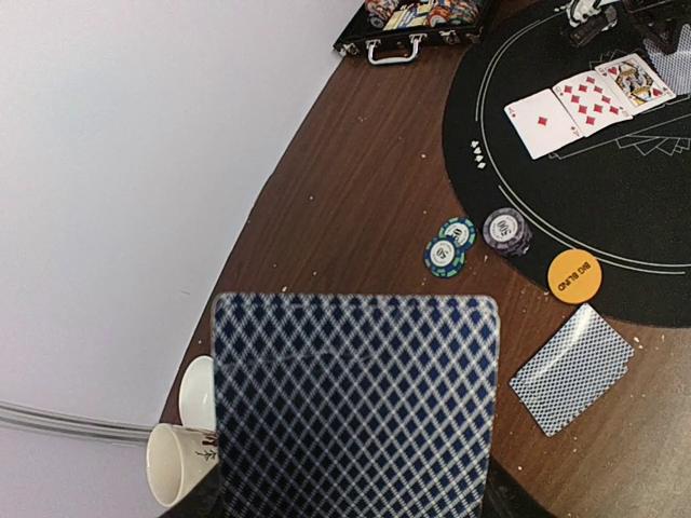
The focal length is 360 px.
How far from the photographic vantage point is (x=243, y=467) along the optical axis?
63 millimetres

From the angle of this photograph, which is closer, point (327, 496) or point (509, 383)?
point (327, 496)

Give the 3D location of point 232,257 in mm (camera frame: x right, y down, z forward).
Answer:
(-210, -21, 594)

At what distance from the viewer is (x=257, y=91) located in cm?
54.6

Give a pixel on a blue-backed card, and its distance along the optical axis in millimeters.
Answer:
(356,410), 65 millimeters

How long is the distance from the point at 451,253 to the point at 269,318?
30.4 cm

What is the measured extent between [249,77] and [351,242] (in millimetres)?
344

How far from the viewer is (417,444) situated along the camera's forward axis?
0.211 feet

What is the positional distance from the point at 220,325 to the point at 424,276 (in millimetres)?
318

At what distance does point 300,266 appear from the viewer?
48.3 centimetres

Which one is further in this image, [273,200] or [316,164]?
[273,200]

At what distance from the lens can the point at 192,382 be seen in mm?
472

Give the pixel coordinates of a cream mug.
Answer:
(179,464)

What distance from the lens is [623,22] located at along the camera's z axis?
298 millimetres

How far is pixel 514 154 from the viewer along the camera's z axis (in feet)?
1.14

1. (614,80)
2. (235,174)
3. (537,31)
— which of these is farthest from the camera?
(235,174)

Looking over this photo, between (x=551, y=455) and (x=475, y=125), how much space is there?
0.35 metres

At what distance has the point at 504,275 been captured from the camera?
0.32 m

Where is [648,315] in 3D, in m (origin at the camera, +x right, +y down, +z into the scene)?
(0.236, 0.037, 0.226)
